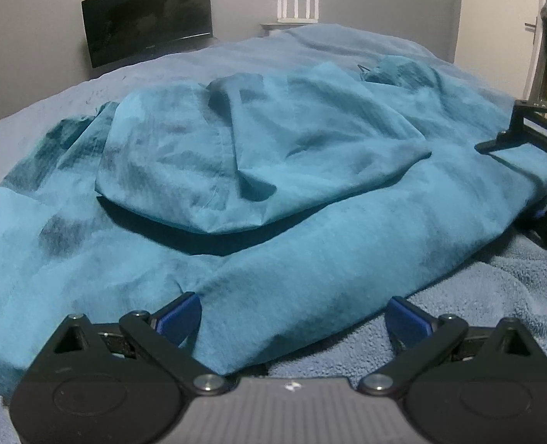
> Which one is farther, camera-wise: point (x=267, y=165) or point (x=405, y=364)?
point (x=267, y=165)
> point (x=476, y=227) further from lens than point (x=354, y=295)
yes
> Of the two, point (x=434, y=172) and point (x=447, y=28), which is closest to the camera?
point (x=434, y=172)
> Along the viewing direction, how far away is point (x=406, y=160), in inches? Number only.
9.0
> Please compute the straight-line distance between point (x=434, y=172) and point (x=476, y=227). (in inches) Number only.
2.6
